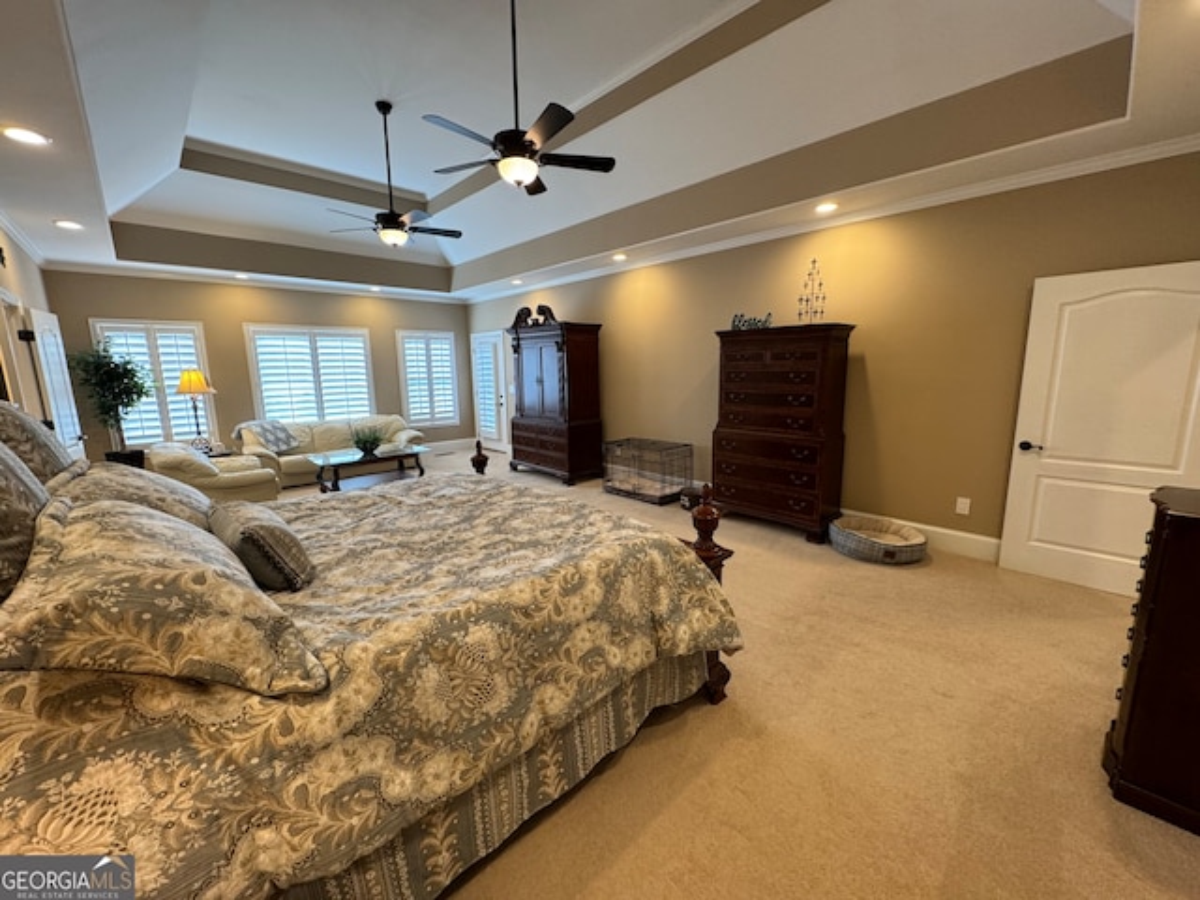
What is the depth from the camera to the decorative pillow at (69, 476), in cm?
172.6
